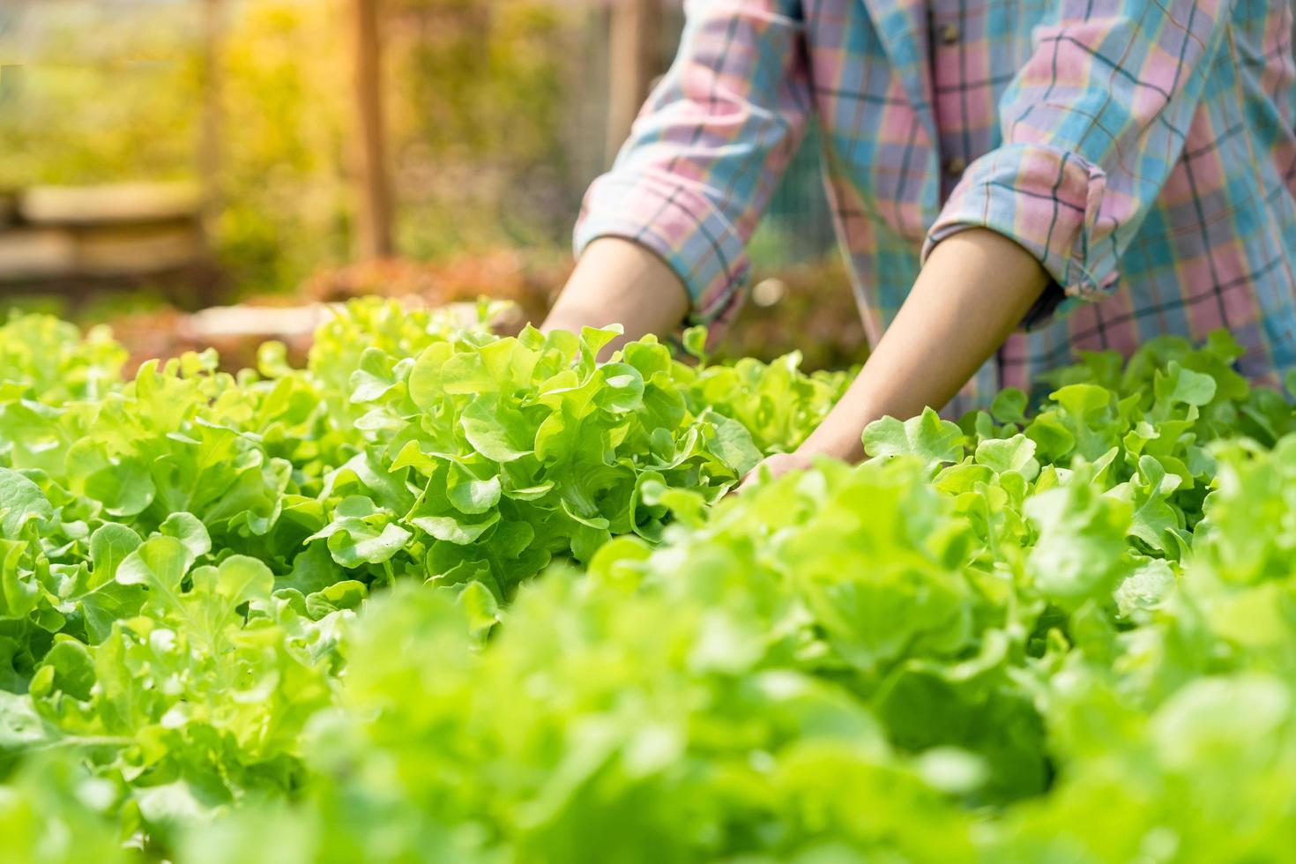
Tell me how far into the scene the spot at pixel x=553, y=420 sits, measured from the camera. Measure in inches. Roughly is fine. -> 49 inches
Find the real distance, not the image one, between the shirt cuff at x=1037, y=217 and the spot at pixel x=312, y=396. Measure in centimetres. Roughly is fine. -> 56 centimetres
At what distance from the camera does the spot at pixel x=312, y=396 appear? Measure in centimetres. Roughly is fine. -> 154 centimetres
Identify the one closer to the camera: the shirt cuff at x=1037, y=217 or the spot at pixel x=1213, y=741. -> the spot at pixel x=1213, y=741
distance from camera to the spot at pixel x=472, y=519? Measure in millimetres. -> 1267 millimetres
